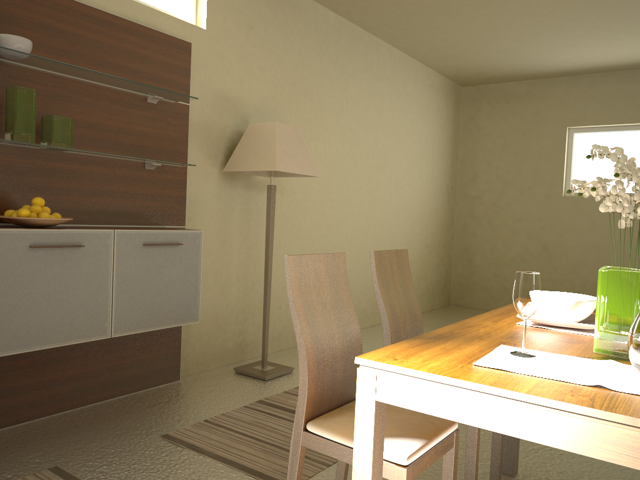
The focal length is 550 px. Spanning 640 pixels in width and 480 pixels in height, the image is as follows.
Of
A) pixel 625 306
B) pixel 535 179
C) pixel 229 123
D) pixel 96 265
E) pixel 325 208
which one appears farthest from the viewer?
pixel 535 179

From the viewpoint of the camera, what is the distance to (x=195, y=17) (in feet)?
12.6

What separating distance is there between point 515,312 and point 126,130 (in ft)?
7.86

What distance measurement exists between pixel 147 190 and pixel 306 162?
112 centimetres

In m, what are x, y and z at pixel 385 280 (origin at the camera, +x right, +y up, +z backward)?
(0.28, -0.17, -2.40)

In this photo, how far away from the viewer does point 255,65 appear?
4215mm

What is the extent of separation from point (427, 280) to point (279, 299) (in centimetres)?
292

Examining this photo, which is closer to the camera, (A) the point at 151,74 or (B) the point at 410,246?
(A) the point at 151,74

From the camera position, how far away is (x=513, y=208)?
716 centimetres

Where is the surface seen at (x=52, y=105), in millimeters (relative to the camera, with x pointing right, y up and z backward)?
(-1409, 710, -2923)

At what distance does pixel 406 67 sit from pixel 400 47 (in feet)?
1.06

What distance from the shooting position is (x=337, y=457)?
1.75 meters

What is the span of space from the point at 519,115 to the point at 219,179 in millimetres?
4676

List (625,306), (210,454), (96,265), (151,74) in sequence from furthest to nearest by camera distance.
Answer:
1. (151,74)
2. (96,265)
3. (210,454)
4. (625,306)

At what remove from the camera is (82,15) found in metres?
3.03

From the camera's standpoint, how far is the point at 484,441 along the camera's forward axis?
9.65 feet

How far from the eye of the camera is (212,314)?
4007 millimetres

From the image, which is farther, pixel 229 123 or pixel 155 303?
pixel 229 123

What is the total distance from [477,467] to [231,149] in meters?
2.78

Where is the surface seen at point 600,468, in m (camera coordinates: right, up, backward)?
(1.36, -1.10, -2.67)

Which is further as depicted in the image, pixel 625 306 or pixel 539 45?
pixel 539 45

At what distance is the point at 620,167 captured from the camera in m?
1.55

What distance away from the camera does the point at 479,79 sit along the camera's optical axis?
7110 millimetres
